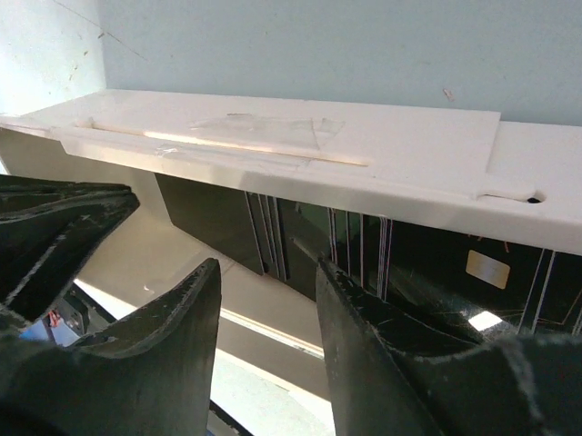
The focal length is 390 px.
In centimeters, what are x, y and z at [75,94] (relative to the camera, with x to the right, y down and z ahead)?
(-12.7, -7.2, 22.2)

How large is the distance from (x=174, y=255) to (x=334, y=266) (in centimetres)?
11.1

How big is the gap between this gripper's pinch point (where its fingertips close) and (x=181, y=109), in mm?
71

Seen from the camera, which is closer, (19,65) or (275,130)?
(275,130)

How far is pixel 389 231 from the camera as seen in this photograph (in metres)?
0.133

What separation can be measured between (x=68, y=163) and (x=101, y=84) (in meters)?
0.047

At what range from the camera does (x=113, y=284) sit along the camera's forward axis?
0.198 metres

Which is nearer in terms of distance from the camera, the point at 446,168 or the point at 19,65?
the point at 446,168

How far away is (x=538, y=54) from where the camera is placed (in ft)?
0.353

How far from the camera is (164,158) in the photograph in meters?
0.110

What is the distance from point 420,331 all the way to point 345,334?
0.022m

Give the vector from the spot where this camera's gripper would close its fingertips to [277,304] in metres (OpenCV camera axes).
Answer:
(0.003, 0.022, 0.030)

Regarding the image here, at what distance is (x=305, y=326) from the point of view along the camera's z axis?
0.167 meters

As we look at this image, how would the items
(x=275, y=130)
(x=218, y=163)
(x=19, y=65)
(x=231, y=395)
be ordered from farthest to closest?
(x=231, y=395)
(x=19, y=65)
(x=275, y=130)
(x=218, y=163)

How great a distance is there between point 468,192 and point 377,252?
64 mm

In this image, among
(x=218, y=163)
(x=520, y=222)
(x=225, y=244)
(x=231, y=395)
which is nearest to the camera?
(x=520, y=222)

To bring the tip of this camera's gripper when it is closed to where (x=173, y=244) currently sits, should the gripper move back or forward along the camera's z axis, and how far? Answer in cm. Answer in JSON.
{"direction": "forward", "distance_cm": 6.9}

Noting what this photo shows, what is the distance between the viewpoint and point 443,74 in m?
0.122

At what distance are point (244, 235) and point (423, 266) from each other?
0.288 ft

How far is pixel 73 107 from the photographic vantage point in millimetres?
171

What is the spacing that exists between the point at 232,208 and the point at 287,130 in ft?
0.236

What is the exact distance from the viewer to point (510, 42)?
0.109 m

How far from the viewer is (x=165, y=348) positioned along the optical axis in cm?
7.2

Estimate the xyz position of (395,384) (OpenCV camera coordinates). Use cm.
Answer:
(1.6, 2.5, 6.0)

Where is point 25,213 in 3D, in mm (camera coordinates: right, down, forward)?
(-108, -2, 153)

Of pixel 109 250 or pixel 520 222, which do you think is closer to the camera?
pixel 520 222

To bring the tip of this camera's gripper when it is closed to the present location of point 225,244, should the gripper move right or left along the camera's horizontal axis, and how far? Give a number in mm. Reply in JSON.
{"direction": "left", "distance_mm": 25}
